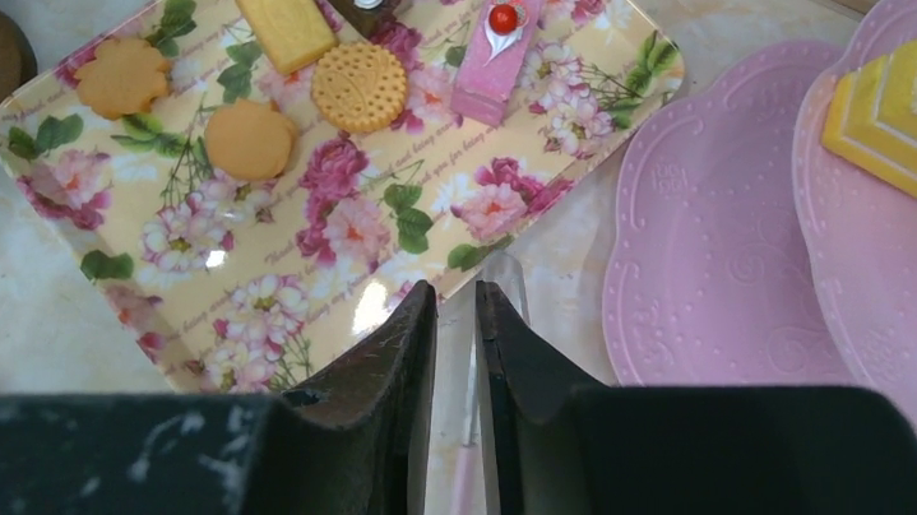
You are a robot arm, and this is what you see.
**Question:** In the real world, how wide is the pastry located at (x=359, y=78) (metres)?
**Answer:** 0.047 metres

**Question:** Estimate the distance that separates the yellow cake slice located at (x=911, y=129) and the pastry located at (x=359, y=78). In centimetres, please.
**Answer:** 22.2 centimetres

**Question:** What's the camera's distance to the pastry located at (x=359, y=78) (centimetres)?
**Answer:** 27.5 centimetres

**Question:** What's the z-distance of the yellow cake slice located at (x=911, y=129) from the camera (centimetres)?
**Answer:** 15.6 centimetres

